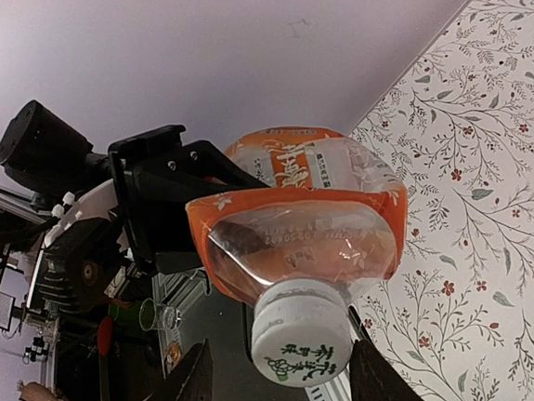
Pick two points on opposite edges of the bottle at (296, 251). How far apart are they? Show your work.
Real size ≈ 8.5 cm
Opposite edges: (197, 199), (367, 289)
Size in the image = √((367 - 197)² + (289 - 199)²) = 192 px
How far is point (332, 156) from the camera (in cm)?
18.6
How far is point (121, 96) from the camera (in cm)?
47.9
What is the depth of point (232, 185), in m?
0.195
